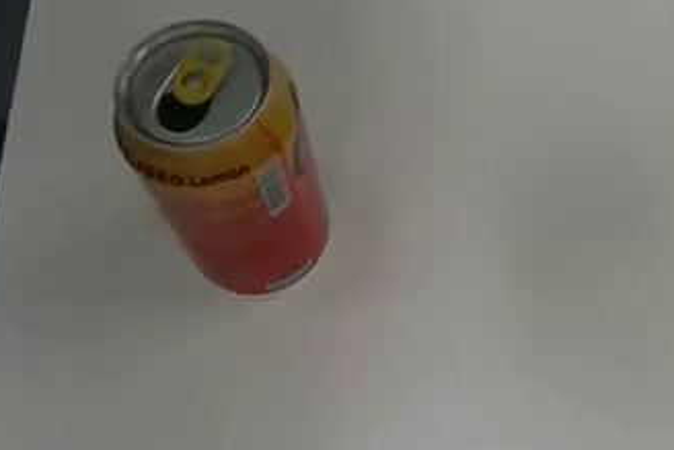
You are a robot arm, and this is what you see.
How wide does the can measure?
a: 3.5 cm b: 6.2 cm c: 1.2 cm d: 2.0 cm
b
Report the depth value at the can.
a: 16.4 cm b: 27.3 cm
b
